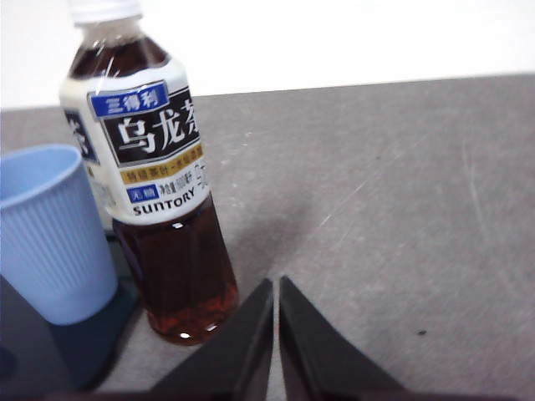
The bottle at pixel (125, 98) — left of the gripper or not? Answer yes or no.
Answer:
Yes
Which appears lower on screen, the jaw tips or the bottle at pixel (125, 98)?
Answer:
The jaw tips
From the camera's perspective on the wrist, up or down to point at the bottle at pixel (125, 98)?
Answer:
up
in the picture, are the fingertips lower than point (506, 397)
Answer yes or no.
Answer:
No
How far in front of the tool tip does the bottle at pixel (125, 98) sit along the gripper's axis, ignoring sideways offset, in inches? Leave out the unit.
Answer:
2.5
